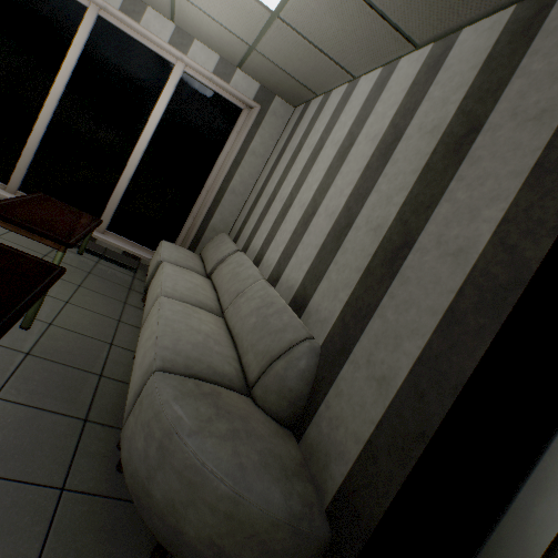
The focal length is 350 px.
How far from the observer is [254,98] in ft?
16.9

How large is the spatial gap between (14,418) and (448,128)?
2.89 m

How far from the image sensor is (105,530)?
5.59ft

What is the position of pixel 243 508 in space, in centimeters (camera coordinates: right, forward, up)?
(-15, 150, -93)

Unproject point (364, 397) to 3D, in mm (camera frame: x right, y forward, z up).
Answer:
(403, 1708, -554)

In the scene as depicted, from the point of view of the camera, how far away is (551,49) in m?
1.56

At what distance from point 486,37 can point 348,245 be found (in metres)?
1.44

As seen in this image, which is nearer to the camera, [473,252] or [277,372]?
[473,252]

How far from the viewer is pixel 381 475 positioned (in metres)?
1.47

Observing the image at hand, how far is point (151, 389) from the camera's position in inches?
74.8

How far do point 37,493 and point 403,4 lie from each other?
347 cm

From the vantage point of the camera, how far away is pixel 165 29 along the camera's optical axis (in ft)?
15.0

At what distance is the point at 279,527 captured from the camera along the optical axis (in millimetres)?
1503

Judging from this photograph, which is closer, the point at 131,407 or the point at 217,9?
the point at 131,407

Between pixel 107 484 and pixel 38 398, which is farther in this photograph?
pixel 38 398

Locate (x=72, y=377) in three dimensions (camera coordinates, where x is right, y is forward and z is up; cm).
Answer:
(-144, 250, -68)

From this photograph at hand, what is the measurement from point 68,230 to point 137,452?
2.73 meters

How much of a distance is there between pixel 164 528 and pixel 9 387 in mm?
1321

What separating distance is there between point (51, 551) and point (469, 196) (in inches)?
92.9

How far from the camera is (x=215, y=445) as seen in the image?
1.63 meters

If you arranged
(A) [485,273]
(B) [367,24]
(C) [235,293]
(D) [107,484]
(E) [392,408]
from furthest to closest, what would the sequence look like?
(C) [235,293]
(B) [367,24]
(D) [107,484]
(E) [392,408]
(A) [485,273]

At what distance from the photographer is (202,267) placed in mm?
4732

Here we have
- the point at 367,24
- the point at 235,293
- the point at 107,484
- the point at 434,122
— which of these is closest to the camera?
the point at 107,484
